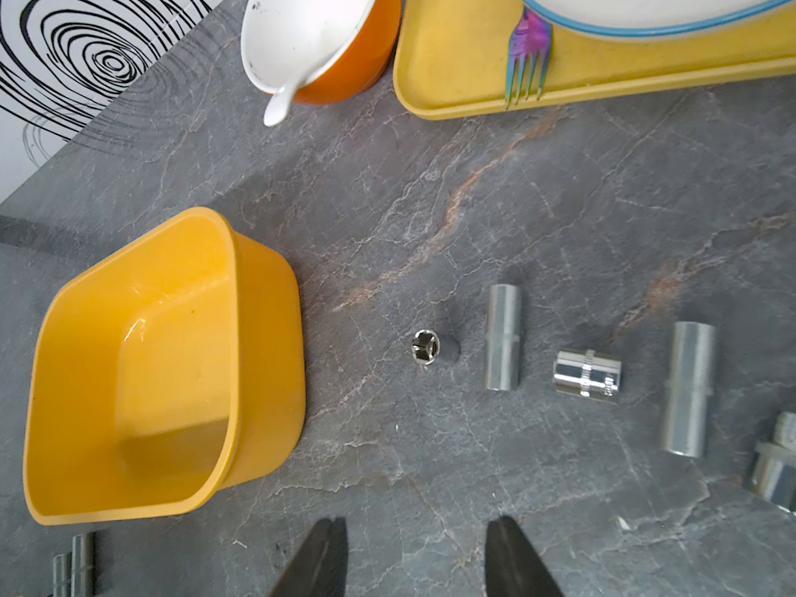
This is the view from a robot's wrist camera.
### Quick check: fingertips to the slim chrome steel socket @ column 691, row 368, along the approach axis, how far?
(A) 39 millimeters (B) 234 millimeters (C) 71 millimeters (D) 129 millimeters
C

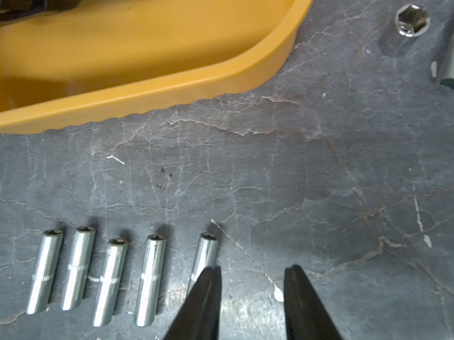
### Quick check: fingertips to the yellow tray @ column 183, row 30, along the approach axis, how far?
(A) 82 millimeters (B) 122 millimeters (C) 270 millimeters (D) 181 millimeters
B

